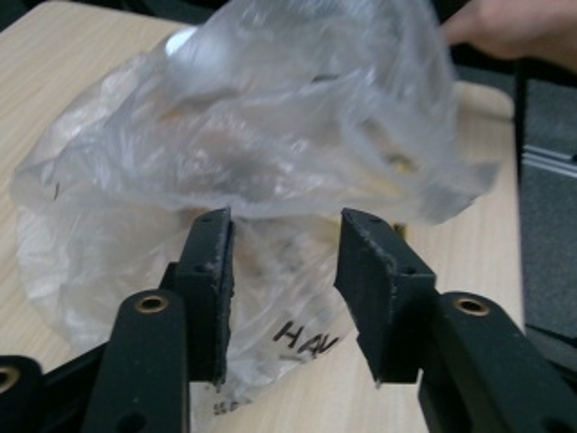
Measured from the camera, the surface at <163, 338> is 60mm away.
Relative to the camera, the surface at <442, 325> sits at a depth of 68mm.
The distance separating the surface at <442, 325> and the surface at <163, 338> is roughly 46mm.
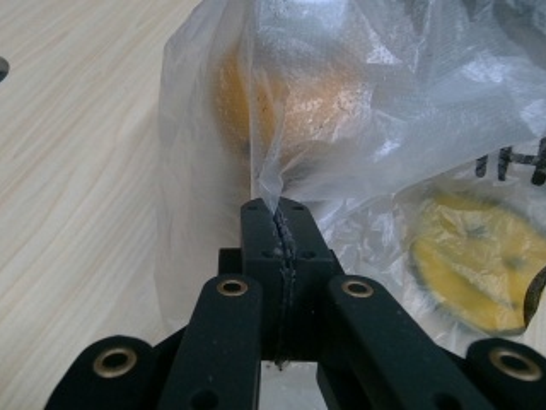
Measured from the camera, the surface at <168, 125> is 283mm away.
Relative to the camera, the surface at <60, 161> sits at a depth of 262mm.
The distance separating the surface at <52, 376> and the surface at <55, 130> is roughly 182mm.
